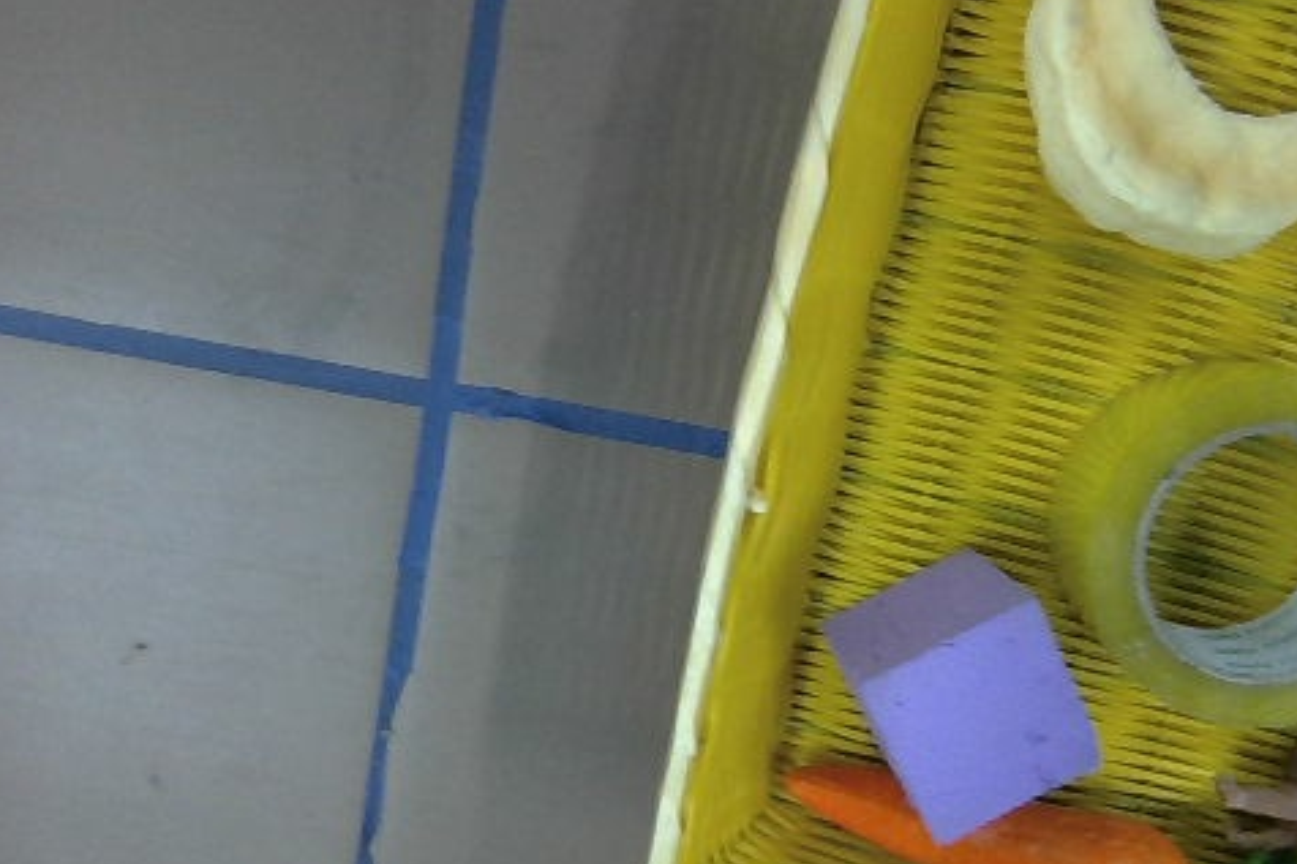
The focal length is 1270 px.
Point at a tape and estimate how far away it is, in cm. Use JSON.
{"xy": [1273, 669], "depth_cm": 39.6}
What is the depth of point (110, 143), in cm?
41.7
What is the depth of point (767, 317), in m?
0.358
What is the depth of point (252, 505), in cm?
44.2
